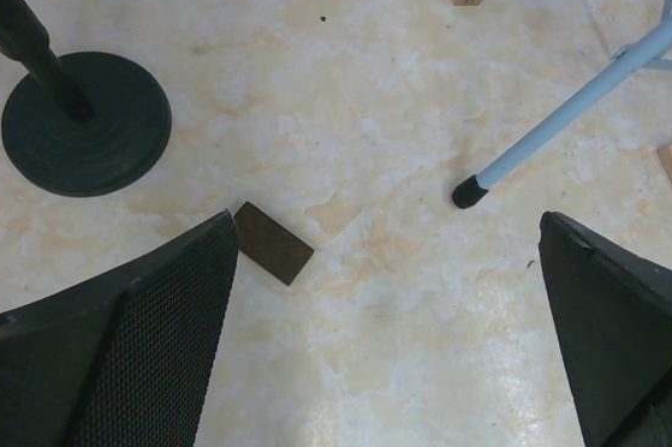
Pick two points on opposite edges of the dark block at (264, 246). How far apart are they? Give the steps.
Physical size ≈ 3.0 cm
Opposite edges: (254, 260), (280, 225)
Apparent size = sqrt((280 - 254)^2 + (260 - 225)^2) = 44 px
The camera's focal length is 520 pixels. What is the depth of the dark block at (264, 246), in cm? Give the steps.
Distance = focal length * physical size / apparent size = 520 * 3.0 / 44 = 35.5 cm
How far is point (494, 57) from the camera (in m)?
0.463
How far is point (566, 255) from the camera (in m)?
0.128
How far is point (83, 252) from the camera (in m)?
0.347
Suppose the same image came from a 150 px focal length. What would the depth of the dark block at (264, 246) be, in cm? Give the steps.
Distance = focal length * physical size / apparent size = 150 * 3.0 / 44 = 10.2 cm
